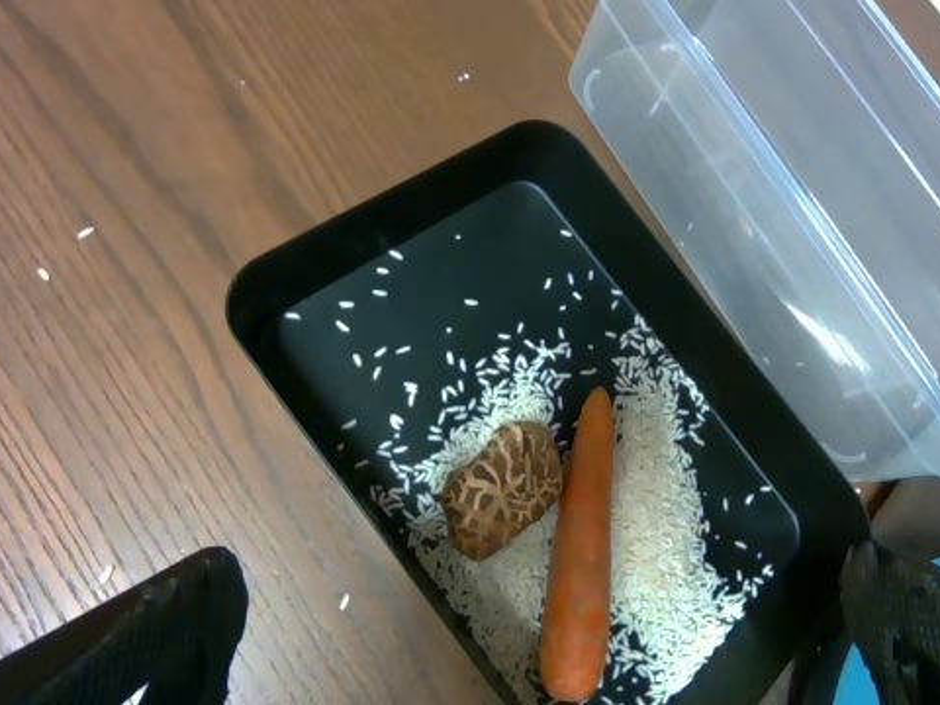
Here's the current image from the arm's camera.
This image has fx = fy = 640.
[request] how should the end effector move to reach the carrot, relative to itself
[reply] right: 0.6 in, down: 5.2 in, forward: 5.1 in
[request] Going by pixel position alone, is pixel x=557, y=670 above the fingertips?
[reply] no
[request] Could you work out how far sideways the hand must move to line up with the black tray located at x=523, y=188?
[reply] left: 0.5 in
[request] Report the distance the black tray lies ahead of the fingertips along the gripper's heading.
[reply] 11.0 in
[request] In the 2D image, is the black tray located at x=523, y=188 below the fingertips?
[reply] no
